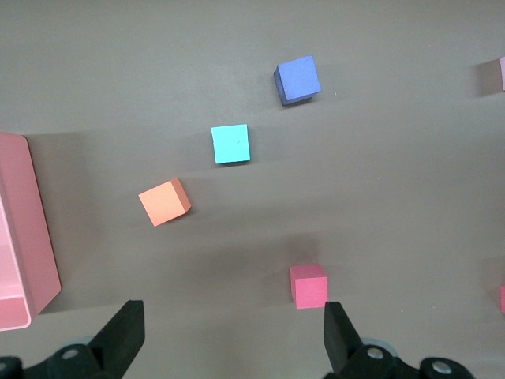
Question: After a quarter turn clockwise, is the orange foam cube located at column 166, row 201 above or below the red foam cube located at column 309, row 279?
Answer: above

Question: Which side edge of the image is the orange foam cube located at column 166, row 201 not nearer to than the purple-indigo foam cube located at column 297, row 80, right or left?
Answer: right

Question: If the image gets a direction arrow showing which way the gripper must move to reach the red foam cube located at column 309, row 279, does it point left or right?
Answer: right

